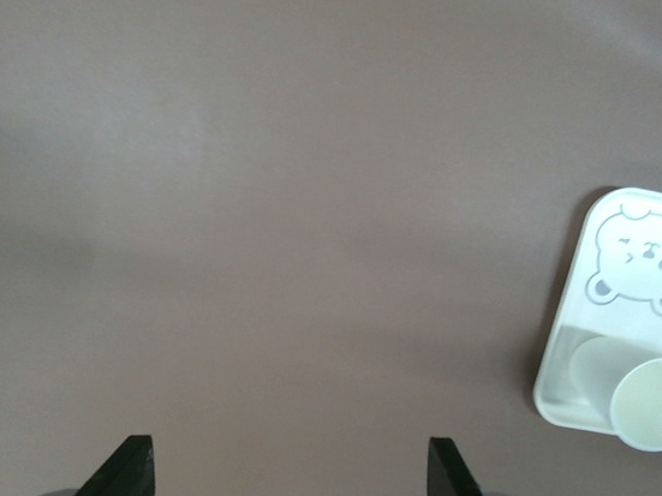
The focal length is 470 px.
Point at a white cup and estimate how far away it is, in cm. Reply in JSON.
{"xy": [645, 392], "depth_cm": 36.8}
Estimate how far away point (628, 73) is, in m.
0.381
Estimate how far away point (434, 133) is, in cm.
39.0
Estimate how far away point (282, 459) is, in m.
0.451
